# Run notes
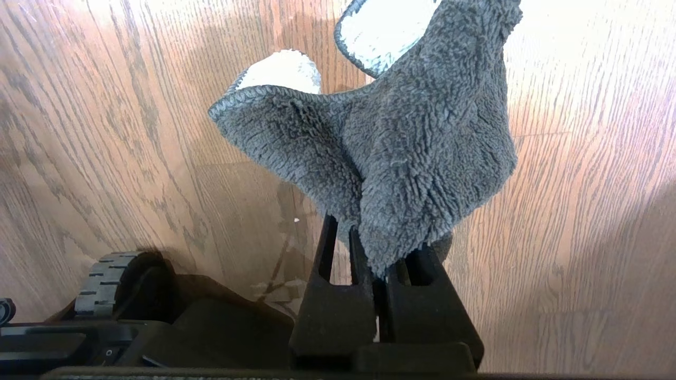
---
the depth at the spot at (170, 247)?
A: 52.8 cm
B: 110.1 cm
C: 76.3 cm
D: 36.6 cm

A

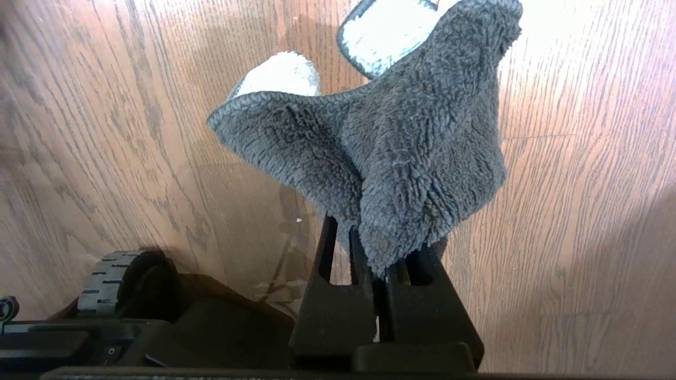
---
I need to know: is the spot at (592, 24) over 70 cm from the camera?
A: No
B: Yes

A

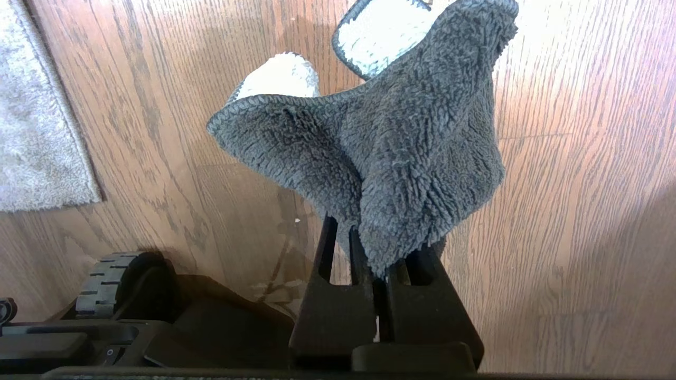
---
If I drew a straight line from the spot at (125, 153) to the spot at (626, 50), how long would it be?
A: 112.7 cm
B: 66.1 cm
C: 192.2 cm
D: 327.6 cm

B

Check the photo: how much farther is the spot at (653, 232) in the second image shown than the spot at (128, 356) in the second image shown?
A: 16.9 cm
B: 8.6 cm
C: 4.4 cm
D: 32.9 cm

A

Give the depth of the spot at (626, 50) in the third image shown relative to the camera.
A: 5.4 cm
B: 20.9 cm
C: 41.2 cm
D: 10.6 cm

C

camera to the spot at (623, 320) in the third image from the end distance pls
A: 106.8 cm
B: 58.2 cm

B

